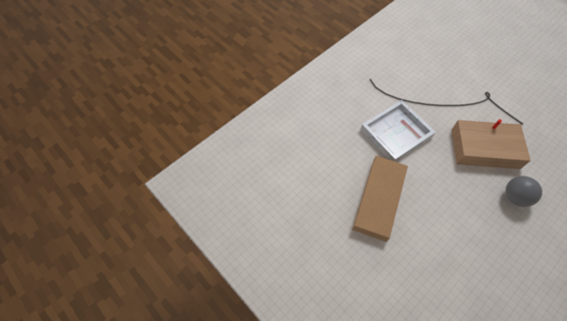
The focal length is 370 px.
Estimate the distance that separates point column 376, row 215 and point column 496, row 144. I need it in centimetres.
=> 28.5
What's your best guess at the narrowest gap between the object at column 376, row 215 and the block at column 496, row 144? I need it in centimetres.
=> 10.7
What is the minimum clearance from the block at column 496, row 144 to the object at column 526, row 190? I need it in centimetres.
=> 3.5
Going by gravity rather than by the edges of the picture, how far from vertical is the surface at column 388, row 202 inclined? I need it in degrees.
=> 90
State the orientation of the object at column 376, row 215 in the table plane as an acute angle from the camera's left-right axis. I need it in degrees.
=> 69
